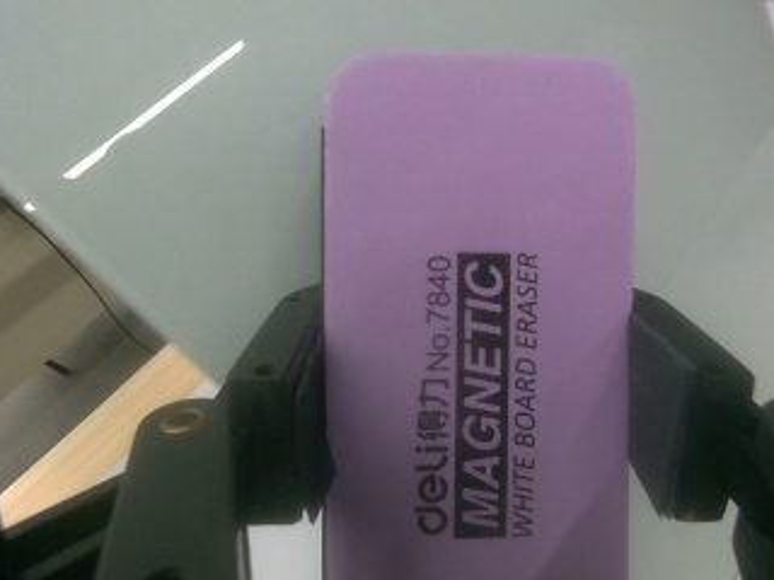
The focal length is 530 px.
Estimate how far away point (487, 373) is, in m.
0.077
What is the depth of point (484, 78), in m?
0.077
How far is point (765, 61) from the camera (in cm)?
18.8
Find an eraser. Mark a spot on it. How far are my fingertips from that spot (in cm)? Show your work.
Where the fingertips would meet: pixel (461, 325), depth ≈ 11.4 cm
Eraser: pixel (477, 153), depth ≈ 7.8 cm
Forward = object depth - fingertip depth = 7.8 - 11.4 = -3.6 cm
Right of the fingertips ≈ 0.0 cm
Down from the fingertips ≈ -2.8 cm
Distance = √(forward² + right² + down²) = √((-3.6)² + 0.0² + (-2.8)²) = 4.6 cm
